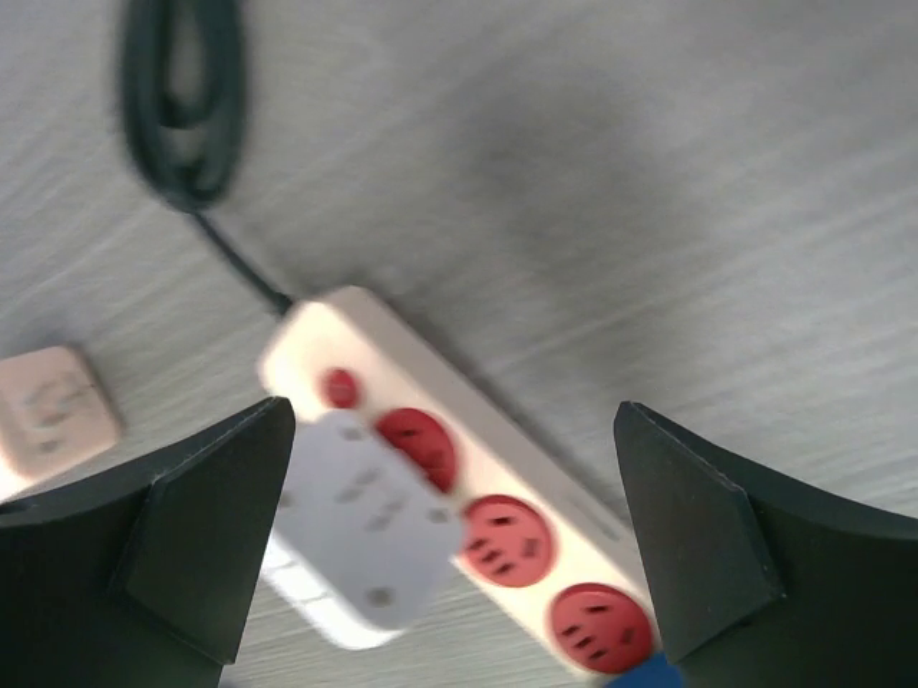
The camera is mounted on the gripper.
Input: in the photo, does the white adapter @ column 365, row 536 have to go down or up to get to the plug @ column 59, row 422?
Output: up
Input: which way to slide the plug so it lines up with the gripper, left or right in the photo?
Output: right
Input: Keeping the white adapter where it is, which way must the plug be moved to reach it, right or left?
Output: right
